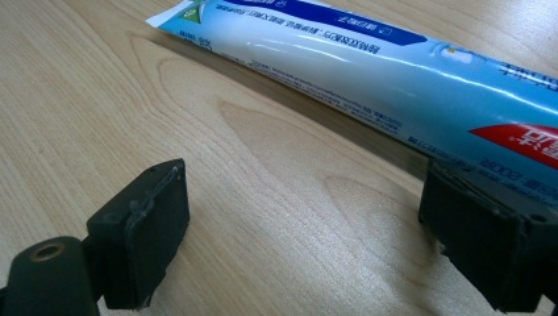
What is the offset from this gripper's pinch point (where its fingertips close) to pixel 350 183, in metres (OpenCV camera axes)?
(0.019, 0.003, -0.003)

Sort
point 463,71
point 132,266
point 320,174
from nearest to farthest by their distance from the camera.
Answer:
point 132,266 → point 463,71 → point 320,174

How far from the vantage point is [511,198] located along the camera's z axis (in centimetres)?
6.3

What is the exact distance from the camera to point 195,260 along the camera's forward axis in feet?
0.316

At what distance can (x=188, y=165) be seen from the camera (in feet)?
0.374

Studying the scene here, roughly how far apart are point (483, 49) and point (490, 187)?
0.113 m

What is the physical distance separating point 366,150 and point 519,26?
12.1 cm

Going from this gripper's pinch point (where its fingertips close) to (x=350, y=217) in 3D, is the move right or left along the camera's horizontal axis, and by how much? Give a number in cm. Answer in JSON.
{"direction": "right", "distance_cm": 1.7}

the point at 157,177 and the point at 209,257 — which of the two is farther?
the point at 209,257

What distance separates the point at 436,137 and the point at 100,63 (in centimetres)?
15.5

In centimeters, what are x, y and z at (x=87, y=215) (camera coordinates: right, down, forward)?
(-7.0, 2.1, 10.4)

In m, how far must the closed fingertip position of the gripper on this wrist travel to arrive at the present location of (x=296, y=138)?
0.016

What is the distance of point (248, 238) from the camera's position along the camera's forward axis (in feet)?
0.327

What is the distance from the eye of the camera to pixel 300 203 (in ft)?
0.347

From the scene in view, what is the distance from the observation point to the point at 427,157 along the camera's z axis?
11.4cm

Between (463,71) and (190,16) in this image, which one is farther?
(190,16)

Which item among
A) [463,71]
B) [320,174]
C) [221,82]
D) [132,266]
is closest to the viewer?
[132,266]

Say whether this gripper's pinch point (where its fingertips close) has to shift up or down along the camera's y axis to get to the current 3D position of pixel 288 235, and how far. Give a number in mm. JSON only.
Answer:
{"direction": "down", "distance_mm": 20}

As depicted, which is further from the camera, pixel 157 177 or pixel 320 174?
pixel 320 174

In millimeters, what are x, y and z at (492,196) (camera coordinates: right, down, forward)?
(48, 9, 64)

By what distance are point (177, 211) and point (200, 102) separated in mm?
63

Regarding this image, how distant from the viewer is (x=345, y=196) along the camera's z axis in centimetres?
10.7

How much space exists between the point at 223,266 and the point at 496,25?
0.601 ft

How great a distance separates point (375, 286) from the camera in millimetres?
92

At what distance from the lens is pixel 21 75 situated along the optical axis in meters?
0.139

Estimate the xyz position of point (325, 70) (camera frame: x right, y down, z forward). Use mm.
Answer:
(18, -33, 107)
